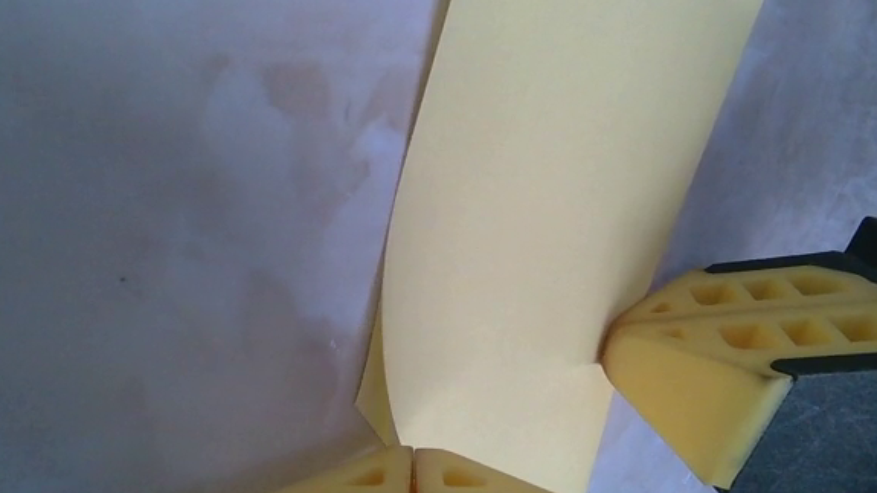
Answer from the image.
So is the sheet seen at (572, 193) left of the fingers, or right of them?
Right.

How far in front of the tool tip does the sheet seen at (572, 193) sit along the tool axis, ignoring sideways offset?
0.047 m.

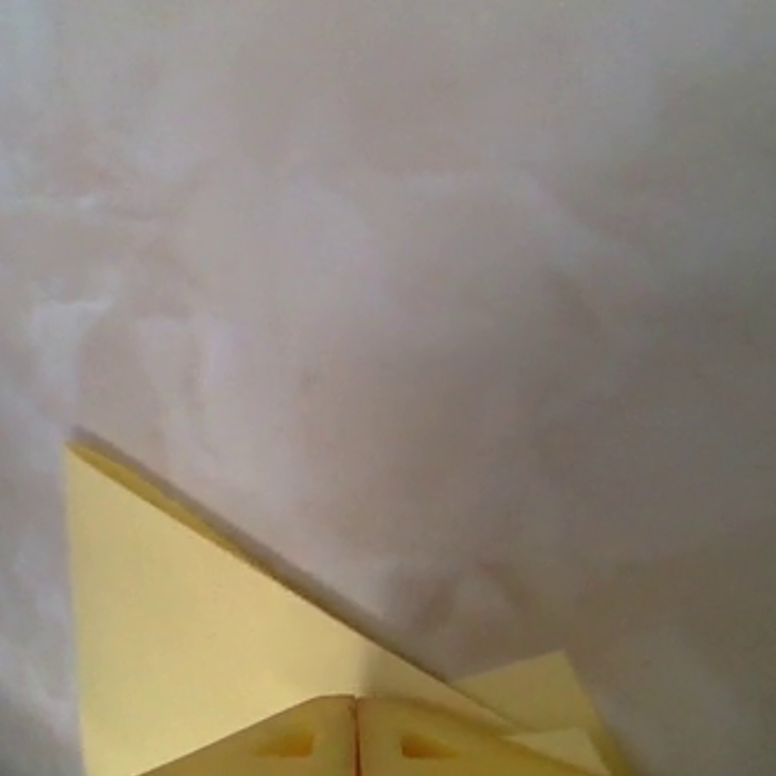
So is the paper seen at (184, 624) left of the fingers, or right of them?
Left.

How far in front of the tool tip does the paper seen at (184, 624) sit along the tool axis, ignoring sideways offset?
0.023 m.

